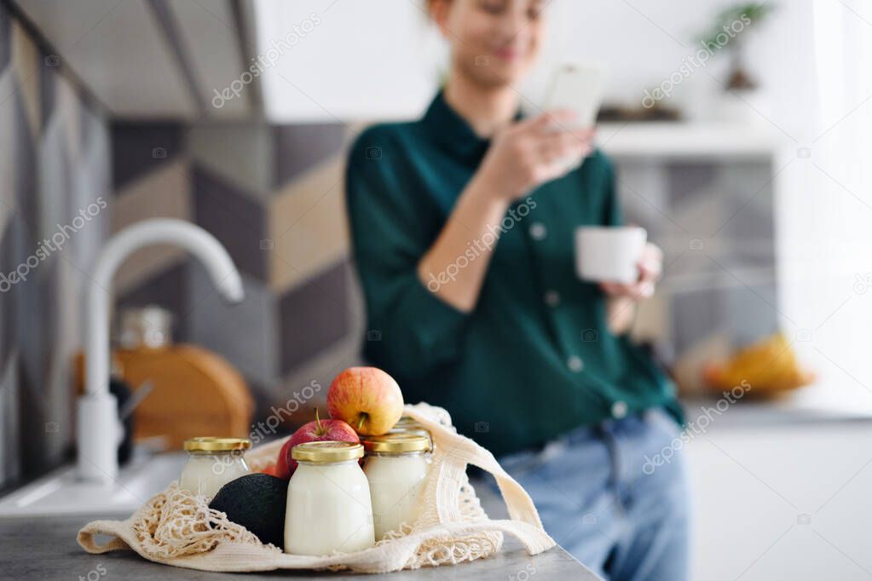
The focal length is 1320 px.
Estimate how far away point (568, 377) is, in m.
1.770
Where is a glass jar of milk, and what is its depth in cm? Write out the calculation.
Pixel: (328, 500)
Endpoints: (326, 554), (330, 440)
Apparent span = sqrt((330 - 326)^2 + (554 - 440)^2) = 114 px
Real span ≈ 9.7 cm
Depth = focal length * real span / apparent span = 1320 * 9.7 / 114 = 112.3 cm
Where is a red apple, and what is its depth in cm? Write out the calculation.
Pixel: (312, 435)
Endpoints: (275, 463), (345, 422)
Apparent span = sqrt((345 - 275)^2 + (463 - 422)^2) = 81 px
Real span ≈ 7.3 cm
Depth = focal length * real span / apparent span = 1320 * 7.3 / 81 = 119.0 cm
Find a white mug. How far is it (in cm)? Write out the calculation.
Pixel: (609, 253)
Endpoints: (575, 257), (643, 248)
Apparent span = sqrt((643 - 575)^2 + (257 - 248)^2) = 69 px
Real span ≈ 9.3 cm
Depth = focal length * real span / apparent span = 1320 * 9.3 / 69 = 177.9 cm
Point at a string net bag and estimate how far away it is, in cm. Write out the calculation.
Pixel: (399, 549)
Endpoints: (81, 543), (531, 501)
Apparent span = sqrt((531 - 81)^2 + (543 - 501)^2) = 452 px
Real span ≈ 40.5 cm
Depth = focal length * real span / apparent span = 1320 * 40.5 / 452 = 118.3 cm
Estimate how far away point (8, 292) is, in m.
1.774
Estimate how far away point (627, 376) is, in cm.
186.3
